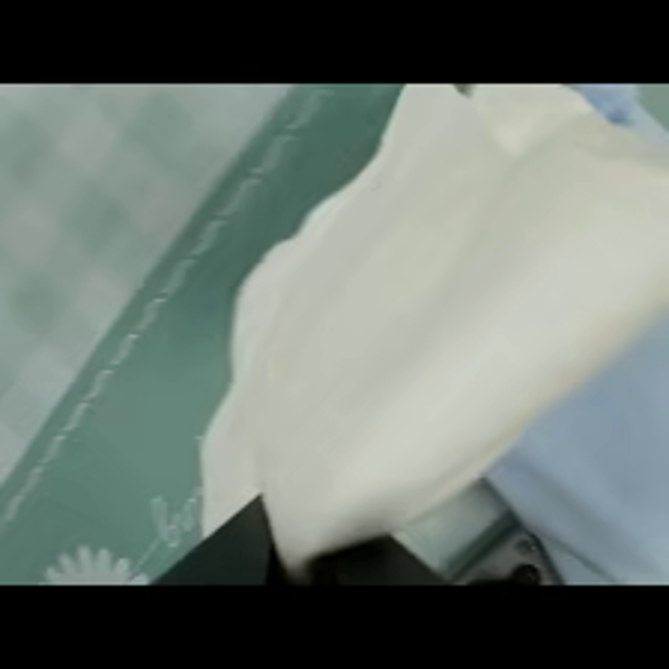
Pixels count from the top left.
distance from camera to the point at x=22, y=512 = 59.2 centimeters.
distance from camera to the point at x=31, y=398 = 57.1 centimeters.
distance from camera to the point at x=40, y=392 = 56.8 centimeters.
